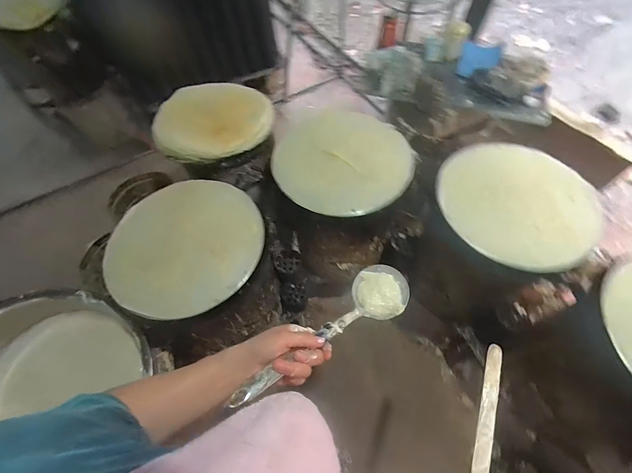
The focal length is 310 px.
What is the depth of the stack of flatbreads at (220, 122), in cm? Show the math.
Endpoints: (151, 128), (274, 114)
Real size: about 38.8 cm
Size in pixels = sqrt((274 - 151)^2 + (128 - 114)^2) = 124 px
Depth = focal length * real size / size in pixels = 310 * 38.8 / 124 = 97.0 cm
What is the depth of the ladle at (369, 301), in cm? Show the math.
Endpoints: (226, 403), (409, 297)
Real size: about 30.9 cm
Size in pixels = sqrt((409 - 226)^2 + (403 - 297)^2) = 211 px
Depth = focal length * real size / size in pixels = 310 * 30.9 / 211 = 45.4 cm
